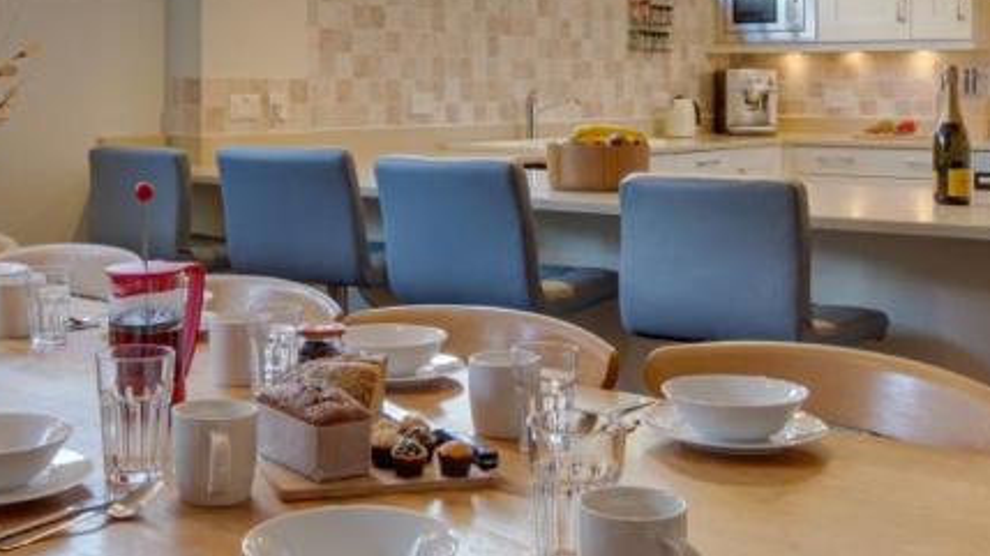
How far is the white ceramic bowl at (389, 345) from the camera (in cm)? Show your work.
Edge pixels: (343, 348), (443, 352)
Actual span ≈ 14.7 cm
Span in pixels = sqrt((443 - 343)^2 + (352 - 348)^2) = 100 px
Focal length ≈ 1300 px
Depth = focal length * actual span / span in pixels = 1300 * 14.7 / 100 = 191.1 cm
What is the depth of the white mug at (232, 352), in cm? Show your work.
Edge pixels: (236, 313), (236, 392)
Actual span ≈ 11.0 cm
Span in pixels = 392 - 313 = 79 px
Depth = focal length * actual span / span in pixels = 1300 * 11.0 / 79 = 181.0 cm
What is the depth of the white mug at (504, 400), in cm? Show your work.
Edge pixels: (499, 347), (499, 441)
Actual span ≈ 11.3 cm
Span in pixels = 441 - 347 = 94 px
Depth = focal length * actual span / span in pixels = 1300 * 11.3 / 94 = 156.3 cm
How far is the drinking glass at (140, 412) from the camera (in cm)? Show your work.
Edge pixels: (134, 344), (134, 495)
Actual span ≈ 16.2 cm
Span in pixels = 495 - 344 = 151 px
Depth = focal length * actual span / span in pixels = 1300 * 16.2 / 151 = 139.5 cm
